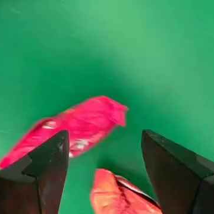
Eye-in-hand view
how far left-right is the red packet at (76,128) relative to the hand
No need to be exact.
Left by 2 cm.

